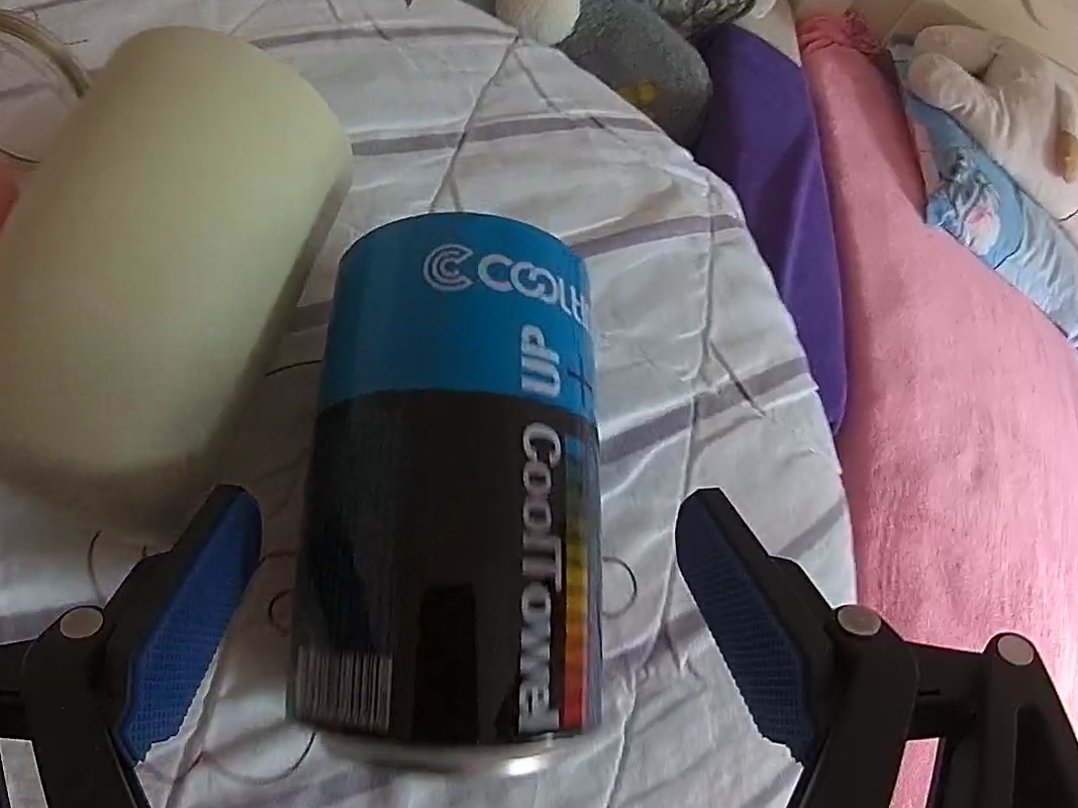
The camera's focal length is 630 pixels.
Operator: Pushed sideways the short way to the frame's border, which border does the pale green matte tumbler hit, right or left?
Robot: Left
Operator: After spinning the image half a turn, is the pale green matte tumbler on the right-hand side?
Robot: Yes
